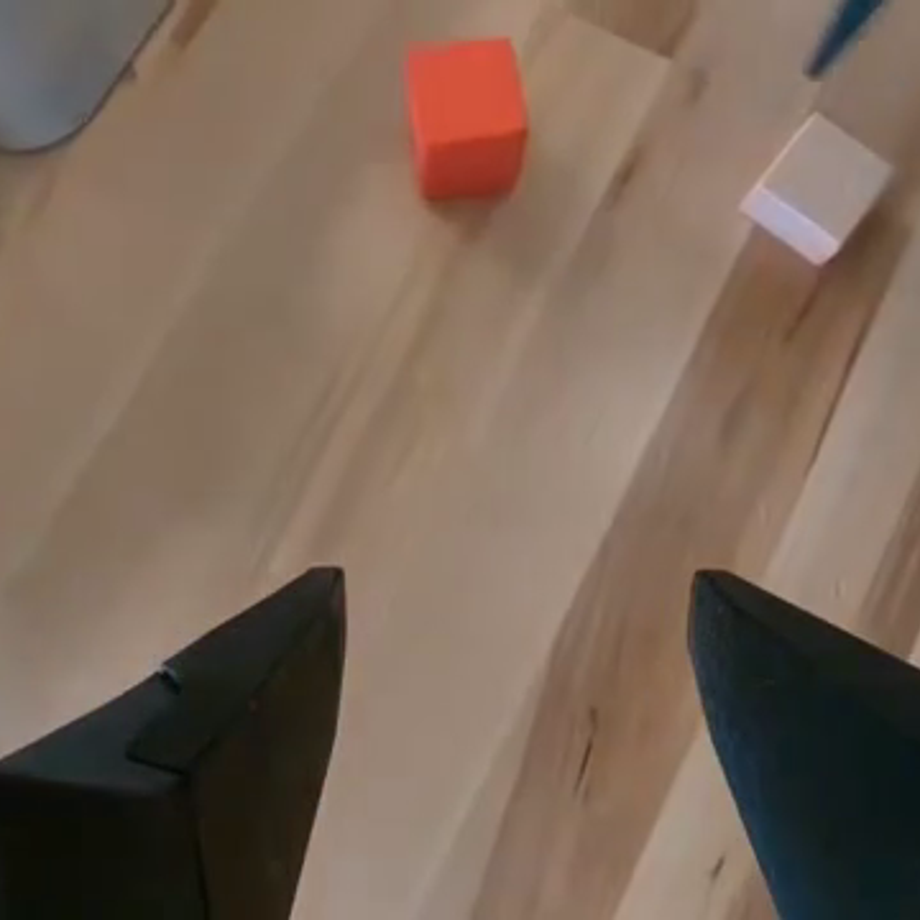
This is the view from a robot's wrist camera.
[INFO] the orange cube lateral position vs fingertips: 0.7 cm to the left.
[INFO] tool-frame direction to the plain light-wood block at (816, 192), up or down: Up.
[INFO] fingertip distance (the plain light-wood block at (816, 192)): 18.5 cm.
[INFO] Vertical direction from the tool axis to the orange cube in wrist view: Up.
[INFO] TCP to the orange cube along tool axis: 14.1 cm.
